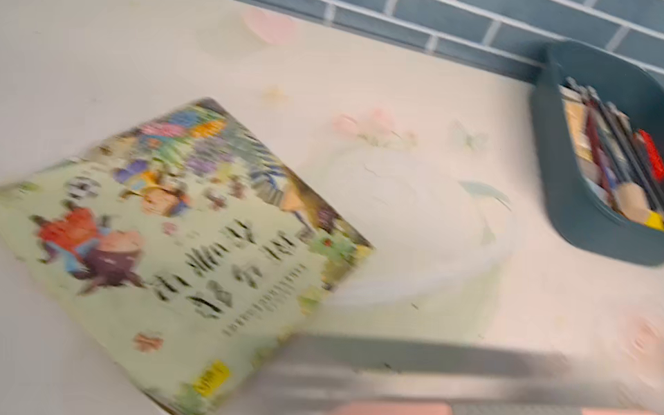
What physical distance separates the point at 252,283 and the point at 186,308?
0.040 m

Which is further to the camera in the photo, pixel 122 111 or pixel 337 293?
pixel 122 111

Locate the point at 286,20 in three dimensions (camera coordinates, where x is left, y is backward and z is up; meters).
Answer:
(0.042, -0.476, 0.176)

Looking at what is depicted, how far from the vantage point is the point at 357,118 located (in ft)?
1.417

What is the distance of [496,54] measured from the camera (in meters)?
0.526

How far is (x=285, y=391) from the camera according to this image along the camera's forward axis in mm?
298

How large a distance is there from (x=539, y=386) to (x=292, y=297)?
190 millimetres

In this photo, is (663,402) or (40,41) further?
(40,41)

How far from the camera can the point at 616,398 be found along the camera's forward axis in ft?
1.086

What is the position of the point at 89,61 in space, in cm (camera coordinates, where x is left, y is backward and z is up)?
(18.2, -40.1, 10.7)

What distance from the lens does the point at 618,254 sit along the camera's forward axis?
38.9cm

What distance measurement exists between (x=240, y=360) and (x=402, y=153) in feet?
0.692

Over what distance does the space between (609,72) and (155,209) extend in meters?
0.490

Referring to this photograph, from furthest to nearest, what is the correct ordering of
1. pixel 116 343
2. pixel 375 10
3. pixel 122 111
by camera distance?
1. pixel 375 10
2. pixel 122 111
3. pixel 116 343

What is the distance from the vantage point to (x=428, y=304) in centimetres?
34.5

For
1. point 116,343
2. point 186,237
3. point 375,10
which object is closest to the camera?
point 116,343

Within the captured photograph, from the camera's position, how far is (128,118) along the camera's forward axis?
37.9 centimetres

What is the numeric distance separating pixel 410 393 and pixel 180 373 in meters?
0.140

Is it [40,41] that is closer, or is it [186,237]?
[186,237]

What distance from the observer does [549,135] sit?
17.21 inches

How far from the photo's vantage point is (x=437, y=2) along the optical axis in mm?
481

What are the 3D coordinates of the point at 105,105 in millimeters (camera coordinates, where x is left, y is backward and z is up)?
(162, -382, 72)

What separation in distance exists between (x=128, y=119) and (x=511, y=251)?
0.318 m
